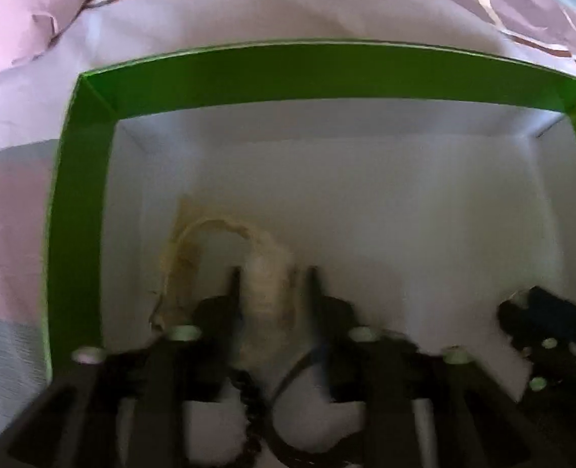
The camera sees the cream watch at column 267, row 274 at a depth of 108 mm.
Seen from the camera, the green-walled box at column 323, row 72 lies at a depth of 105 mm.
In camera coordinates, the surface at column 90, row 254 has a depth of 101 mm.
